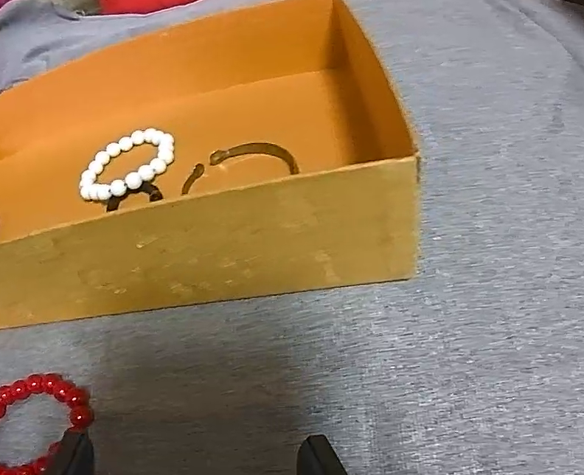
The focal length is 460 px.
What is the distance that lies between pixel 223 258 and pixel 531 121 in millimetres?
219

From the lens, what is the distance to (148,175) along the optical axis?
24.7 cm

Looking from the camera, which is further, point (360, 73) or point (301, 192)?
point (360, 73)

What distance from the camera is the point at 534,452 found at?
0.129m

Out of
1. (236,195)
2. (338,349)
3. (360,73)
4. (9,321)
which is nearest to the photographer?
(236,195)

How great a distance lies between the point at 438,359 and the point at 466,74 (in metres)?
0.230

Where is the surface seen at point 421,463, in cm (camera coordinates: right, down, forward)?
(4.7, 7.2, 13.4)

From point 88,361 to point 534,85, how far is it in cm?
33.4

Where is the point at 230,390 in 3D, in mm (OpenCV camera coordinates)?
(-22, 58, 163)

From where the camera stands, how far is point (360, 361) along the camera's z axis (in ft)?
0.540

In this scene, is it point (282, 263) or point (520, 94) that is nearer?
point (282, 263)

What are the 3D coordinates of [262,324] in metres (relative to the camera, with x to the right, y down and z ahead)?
(-0.012, 0.035, 0.182)

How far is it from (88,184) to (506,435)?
0.252m

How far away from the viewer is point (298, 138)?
0.861 ft

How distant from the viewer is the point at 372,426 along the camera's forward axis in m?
0.146

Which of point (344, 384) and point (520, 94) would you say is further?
point (520, 94)

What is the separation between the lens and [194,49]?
0.300 meters

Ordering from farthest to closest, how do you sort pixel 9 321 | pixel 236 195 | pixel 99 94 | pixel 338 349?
1. pixel 99 94
2. pixel 9 321
3. pixel 338 349
4. pixel 236 195

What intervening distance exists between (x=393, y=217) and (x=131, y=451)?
0.130m

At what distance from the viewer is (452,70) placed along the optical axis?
309 mm

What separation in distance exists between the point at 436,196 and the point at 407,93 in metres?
0.106

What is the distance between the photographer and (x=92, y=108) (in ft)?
1.074

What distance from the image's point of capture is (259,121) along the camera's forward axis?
0.284m
